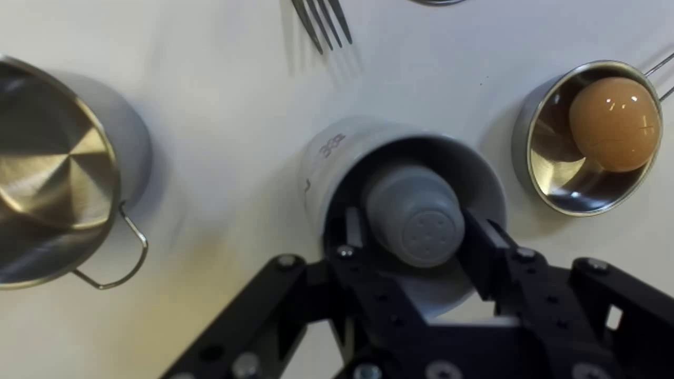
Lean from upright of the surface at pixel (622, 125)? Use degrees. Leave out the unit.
68
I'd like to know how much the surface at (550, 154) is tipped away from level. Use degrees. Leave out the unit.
4
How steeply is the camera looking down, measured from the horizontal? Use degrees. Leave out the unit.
74
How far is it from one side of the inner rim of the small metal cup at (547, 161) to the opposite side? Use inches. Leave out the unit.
3
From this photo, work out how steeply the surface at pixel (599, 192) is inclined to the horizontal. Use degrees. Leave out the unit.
62
